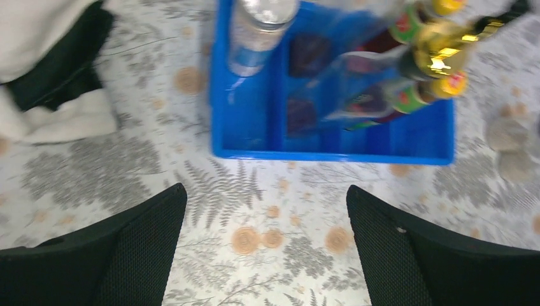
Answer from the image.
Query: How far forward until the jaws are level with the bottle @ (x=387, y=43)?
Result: ~232 millimeters.
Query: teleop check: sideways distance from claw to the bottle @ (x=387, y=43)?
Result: Right by 141 millimeters.
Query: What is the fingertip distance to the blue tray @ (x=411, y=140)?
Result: ~395 millimeters.
